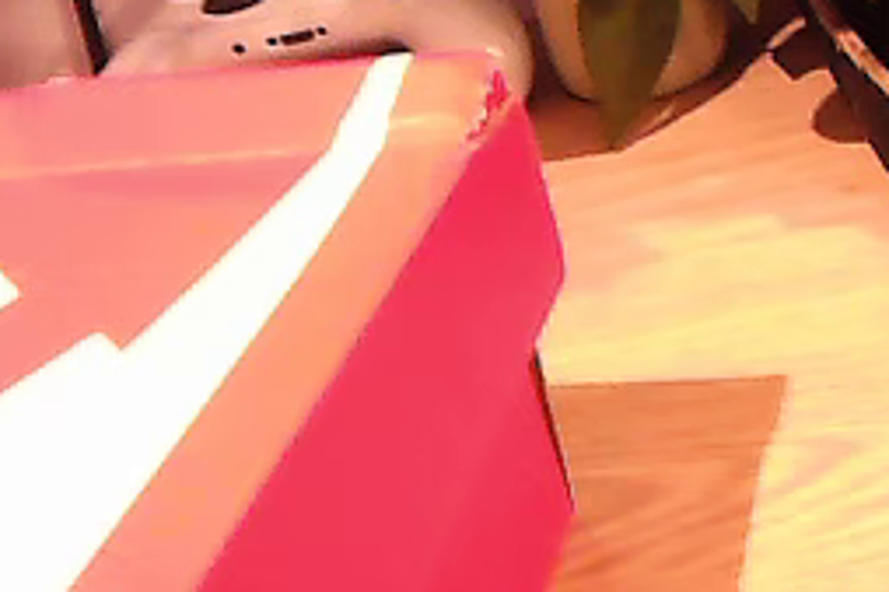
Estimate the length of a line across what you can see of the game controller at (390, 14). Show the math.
True span ~ 13.0 cm
Endpoints: (169, 3), (519, 21)
Apparent span = sqrt((519 - 169)**2 + (21 - 3)**2) = 350 px
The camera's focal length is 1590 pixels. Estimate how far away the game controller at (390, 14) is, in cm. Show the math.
Distance = focal length * true span / apparent span = 1590 * 13.0 / 350 = 59.1 cm
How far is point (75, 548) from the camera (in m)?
0.197
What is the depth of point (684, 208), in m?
0.477
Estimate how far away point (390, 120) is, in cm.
28.7
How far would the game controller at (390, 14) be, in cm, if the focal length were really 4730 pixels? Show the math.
Distance = focal length * true span / apparent span = 4730 * 13.0 / 350 = 175.7 cm
